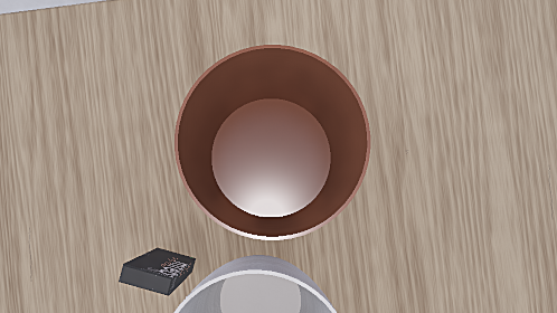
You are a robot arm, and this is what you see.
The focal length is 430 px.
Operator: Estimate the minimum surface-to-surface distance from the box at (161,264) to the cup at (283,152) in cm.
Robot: 3cm
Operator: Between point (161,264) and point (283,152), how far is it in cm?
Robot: 9cm
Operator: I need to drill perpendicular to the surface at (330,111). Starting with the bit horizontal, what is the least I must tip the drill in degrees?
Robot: 4 deg
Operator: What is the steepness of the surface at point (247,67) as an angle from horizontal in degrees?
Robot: 88 deg
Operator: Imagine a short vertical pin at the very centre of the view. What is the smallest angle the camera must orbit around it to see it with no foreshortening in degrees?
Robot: 85 deg
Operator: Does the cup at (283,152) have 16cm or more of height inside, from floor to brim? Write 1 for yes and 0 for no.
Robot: 0
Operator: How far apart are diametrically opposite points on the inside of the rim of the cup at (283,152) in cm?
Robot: 8cm
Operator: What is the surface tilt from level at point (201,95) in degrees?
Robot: 89 deg
